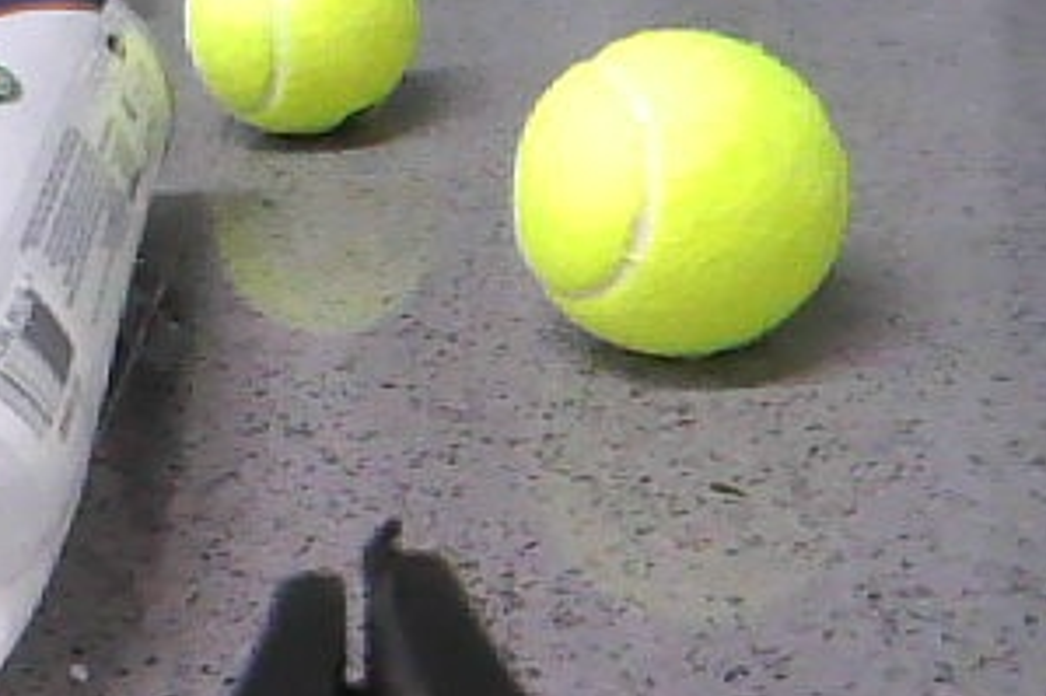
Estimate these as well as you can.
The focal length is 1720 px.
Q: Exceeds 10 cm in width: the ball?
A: nope
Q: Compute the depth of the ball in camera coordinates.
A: 32.5 cm
